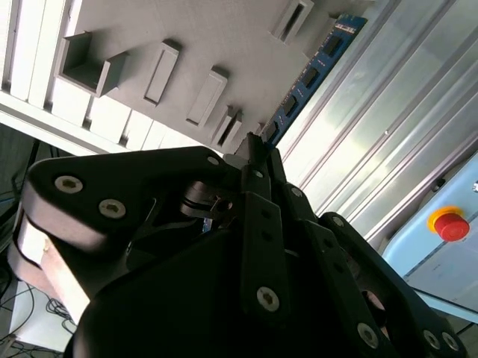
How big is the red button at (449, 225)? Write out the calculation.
Actual span: about 3.1 cm
Endpoints: (440, 216), (462, 238)
Span in the image = sqrt((462 - 440)^2 + (238 - 216)^2) = 31 px
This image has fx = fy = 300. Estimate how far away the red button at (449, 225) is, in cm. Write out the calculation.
Distance = focal length * actual span / span in the image = 300 * 3.1 / 31 = 30.0 cm
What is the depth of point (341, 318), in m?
0.070
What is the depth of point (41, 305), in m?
1.622
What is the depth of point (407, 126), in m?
0.299
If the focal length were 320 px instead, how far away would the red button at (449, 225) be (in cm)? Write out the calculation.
Distance = focal length * actual span / span in the image = 320 * 3.1 / 31 = 32.0 cm
